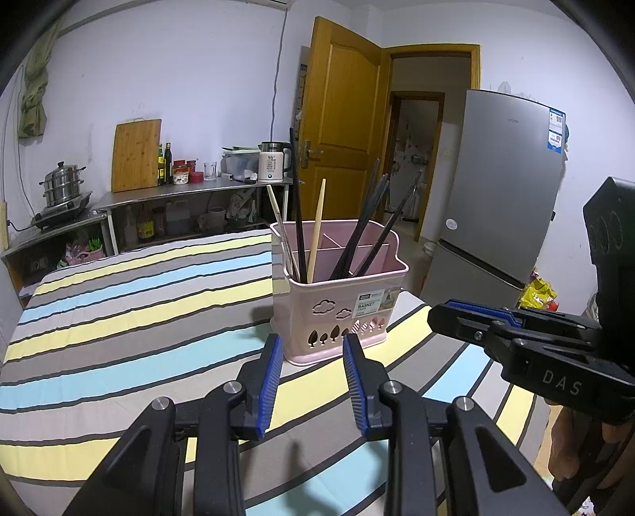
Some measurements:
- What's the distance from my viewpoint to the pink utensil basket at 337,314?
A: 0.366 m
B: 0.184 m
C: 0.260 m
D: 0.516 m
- C
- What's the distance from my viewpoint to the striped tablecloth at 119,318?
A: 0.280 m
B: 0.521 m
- A
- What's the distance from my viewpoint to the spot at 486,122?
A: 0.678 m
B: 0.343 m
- A
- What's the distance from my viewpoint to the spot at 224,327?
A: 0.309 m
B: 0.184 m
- A
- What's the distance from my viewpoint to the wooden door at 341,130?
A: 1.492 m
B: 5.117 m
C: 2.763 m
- A
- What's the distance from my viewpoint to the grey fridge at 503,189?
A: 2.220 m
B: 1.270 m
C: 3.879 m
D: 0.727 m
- D
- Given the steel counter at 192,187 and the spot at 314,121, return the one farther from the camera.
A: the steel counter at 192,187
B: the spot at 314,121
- B
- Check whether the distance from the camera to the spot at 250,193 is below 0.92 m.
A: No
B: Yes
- A
